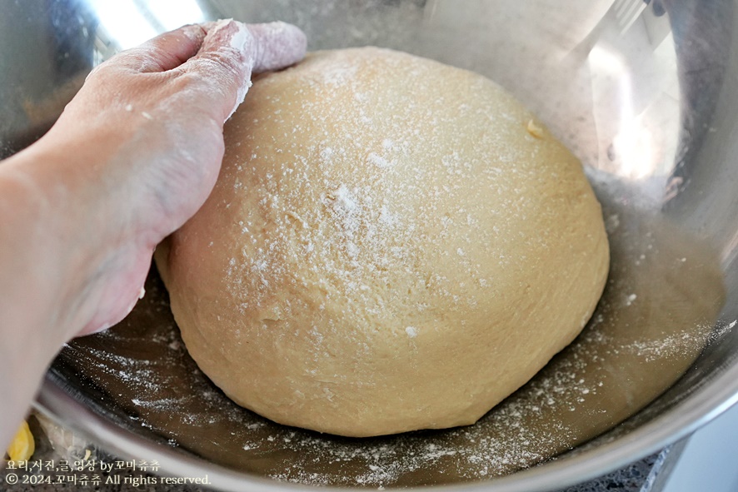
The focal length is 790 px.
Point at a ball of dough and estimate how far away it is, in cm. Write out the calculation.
Position in the image: (383, 248)
Edges: (170, 291), (596, 205)
Apparent size = √((596 − 170)² + (291 − 205)²) = 435 px
True size ≈ 23.5 cm
Depth = focal length × true size ÷ apparent size = 790 × 23.5 ÷ 435 = 42.7 cm
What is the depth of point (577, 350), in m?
0.47
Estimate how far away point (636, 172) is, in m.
0.52
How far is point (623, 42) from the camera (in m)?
0.52
